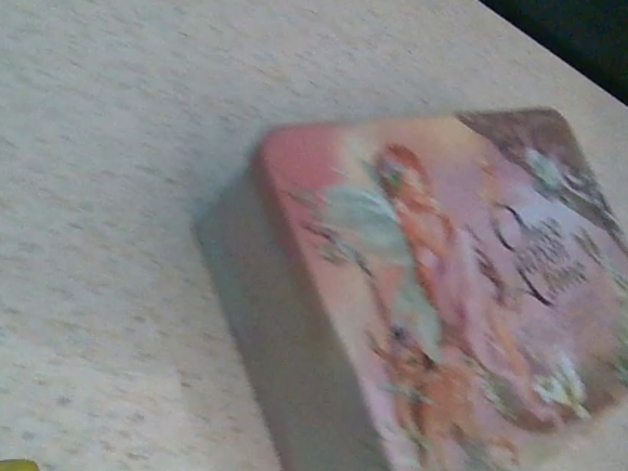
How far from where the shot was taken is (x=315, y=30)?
0.42 meters

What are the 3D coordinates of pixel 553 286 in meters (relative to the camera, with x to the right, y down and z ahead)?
(0.129, 0.027, 0.308)

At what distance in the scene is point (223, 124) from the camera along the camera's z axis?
0.34 metres

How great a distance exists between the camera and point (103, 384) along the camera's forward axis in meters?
0.25

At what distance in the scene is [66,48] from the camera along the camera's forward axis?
1.021ft

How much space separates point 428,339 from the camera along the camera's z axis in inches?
9.61

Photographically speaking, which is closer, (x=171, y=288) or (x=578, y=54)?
(x=171, y=288)

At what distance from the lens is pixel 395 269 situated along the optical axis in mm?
249

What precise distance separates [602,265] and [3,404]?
322 mm

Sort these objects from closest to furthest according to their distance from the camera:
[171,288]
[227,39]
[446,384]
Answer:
1. [446,384]
2. [171,288]
3. [227,39]

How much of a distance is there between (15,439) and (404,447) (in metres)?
0.15

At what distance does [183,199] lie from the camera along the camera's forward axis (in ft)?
1.02

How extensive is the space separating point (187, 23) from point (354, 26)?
0.461 feet

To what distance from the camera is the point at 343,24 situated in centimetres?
44.3

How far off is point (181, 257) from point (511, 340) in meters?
0.17

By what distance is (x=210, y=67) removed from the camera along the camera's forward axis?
14.07 inches

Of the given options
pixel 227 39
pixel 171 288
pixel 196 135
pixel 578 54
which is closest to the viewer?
pixel 171 288

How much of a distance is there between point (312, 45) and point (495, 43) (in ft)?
0.74

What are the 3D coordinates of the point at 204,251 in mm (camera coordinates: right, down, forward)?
(-57, 9, 300)

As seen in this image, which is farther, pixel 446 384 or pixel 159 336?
pixel 159 336

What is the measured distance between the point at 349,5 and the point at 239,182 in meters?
0.26

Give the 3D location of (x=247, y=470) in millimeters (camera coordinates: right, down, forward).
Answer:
(-32, 112, 267)

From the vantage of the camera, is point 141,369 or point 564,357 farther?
point 564,357
